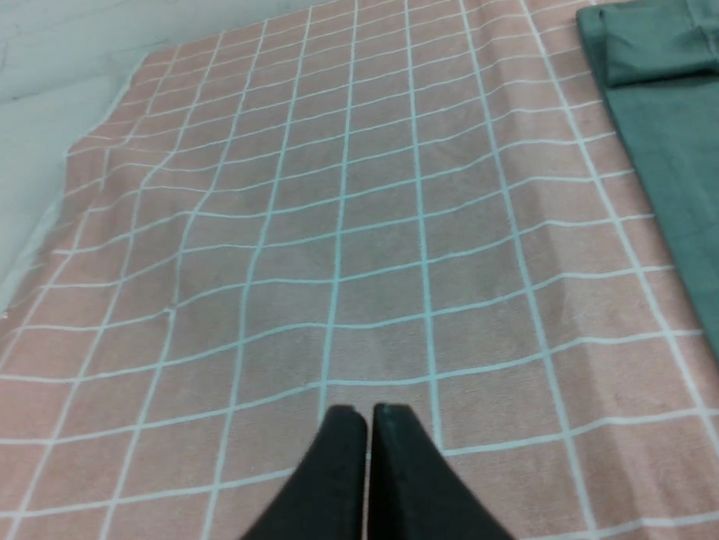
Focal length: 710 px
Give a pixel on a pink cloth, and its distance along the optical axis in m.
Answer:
(334, 262), 0.38m
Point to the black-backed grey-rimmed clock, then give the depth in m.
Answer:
no black-backed grey-rimmed clock in this image
